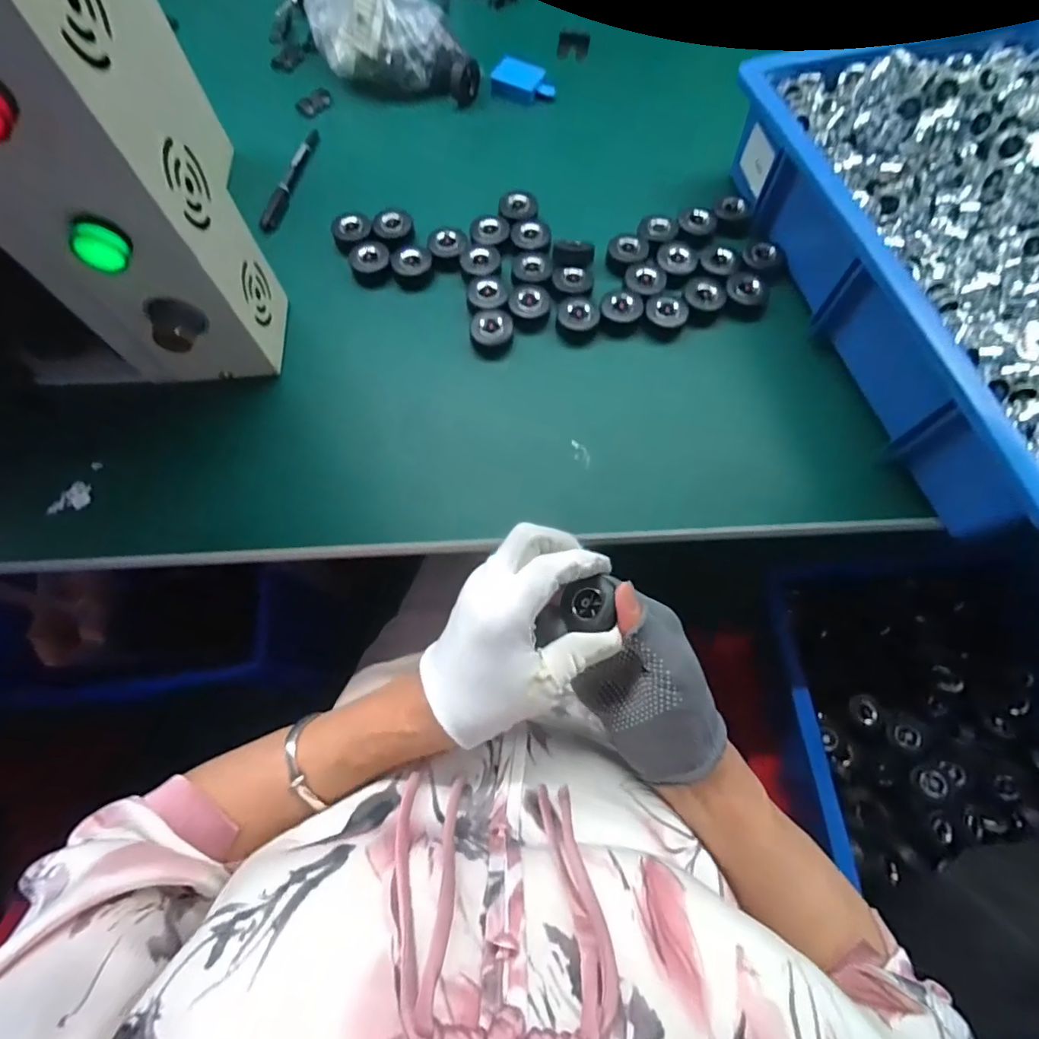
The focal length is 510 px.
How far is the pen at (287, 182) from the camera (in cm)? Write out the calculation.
Opposite edges: (314, 129), (264, 233)
Real size across the view ≈ 11.9 cm
Size in the image = √((314 - 264)² + (233 - 129)²) = 115 px
Distance from the camera = focal length · real size / size in the image = 510 · 11.9 / 115 = 52.8 cm
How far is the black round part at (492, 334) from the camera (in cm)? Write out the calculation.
Opposite edges: (492, 309), (492, 359)
Real size across the view ≈ 4.4 cm
Size in the image = 359 - 309 = 50 px
Distance from the camera = focal length · real size / size in the image = 510 · 4.4 / 50 = 44.9 cm
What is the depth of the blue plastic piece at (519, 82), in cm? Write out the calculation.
Opposite edges: (489, 74), (556, 96)
Real size across the view ≈ 7.9 cm
Size in the image = √((556 - 489)² + (96 - 74)²) = 71 px
Distance from the camera = focal length · real size / size in the image = 510 · 7.9 / 71 = 56.7 cm
